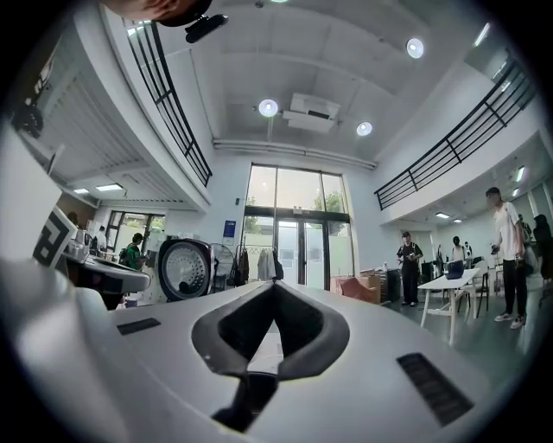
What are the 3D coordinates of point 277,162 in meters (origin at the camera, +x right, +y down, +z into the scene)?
(0.059, -2.053, 4.472)

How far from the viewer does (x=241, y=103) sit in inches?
130.01

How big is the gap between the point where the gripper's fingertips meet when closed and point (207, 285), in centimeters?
45.5

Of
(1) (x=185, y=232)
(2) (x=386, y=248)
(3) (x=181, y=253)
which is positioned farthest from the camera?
(2) (x=386, y=248)

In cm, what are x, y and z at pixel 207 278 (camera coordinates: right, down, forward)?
(-25.9, 22.3, 43.8)

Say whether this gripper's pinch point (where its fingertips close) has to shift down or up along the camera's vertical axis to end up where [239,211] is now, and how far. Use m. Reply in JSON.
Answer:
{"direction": "up", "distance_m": 0.278}

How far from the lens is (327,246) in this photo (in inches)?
151.76

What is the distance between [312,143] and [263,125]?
6.481 feet

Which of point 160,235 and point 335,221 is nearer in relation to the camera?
point 160,235

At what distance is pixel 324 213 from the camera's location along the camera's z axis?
4.180m

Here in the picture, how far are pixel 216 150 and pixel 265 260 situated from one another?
412.6cm

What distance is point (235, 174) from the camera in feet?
13.269

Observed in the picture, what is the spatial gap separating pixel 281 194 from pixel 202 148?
2.804 m

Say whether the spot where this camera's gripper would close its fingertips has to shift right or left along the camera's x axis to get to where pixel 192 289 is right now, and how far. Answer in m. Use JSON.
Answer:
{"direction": "left", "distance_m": 0.326}

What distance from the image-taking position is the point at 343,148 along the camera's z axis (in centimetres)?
456.8

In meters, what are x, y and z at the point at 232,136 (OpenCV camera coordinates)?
(-1.614, -3.101, 4.273)

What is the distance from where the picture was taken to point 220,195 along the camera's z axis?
3.734m

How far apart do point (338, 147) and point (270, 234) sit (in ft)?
14.188

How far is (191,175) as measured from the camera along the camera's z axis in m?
2.355

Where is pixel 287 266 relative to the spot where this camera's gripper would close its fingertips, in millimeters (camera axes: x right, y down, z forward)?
(320, 1258, 3441)

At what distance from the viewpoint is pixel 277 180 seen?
4399 millimetres

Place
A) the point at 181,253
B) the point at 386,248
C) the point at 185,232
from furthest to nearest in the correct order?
1. the point at 386,248
2. the point at 185,232
3. the point at 181,253

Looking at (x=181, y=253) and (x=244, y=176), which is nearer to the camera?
(x=181, y=253)

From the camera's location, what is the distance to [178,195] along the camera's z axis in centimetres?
306.7

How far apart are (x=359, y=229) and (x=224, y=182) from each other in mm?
4605

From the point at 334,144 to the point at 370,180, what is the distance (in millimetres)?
2088

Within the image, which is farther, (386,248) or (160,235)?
(386,248)
